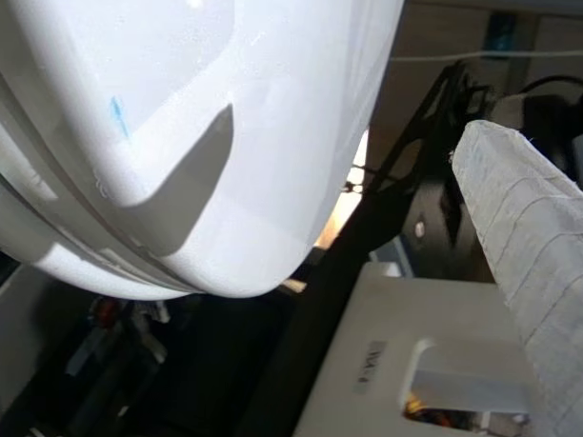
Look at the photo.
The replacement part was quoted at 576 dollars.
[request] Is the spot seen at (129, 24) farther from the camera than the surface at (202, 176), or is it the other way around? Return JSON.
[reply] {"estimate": "surface at (202, 176)"}
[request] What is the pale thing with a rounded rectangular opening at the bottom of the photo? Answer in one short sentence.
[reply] It looks like a pale box or case with a cut-out in it and a small label on it.
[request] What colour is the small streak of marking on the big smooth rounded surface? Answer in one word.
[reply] Blue
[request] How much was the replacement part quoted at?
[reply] 576 dollars
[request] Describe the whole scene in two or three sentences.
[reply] A large, glossy white rounded object fills the upper left, with a dark pointed shadow falling across it. To the right is a pale finger-like piece wrapped in cloth or tape, above a pale box with an opening in it. The background is mostly dark and cluttered, with a bright sunlit patch near the middle.
